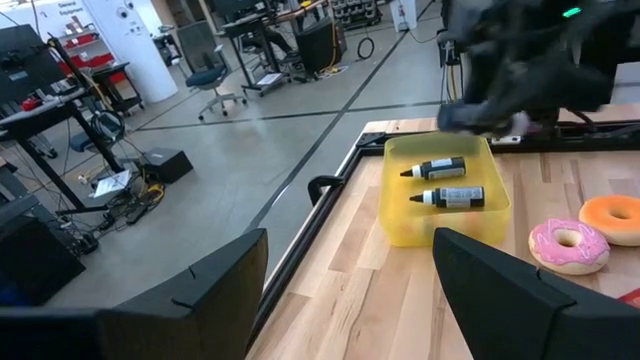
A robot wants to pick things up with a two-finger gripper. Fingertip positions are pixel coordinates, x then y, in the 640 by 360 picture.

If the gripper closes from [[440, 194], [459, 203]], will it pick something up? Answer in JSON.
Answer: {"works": false, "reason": "slips"}

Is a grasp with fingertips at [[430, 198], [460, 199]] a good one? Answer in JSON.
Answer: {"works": false, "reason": "too_narrow"}

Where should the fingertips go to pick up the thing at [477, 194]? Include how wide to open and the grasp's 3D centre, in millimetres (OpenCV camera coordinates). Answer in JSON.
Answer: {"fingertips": [[441, 211], [456, 186]], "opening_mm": 73, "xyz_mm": [213, 26, 547]}

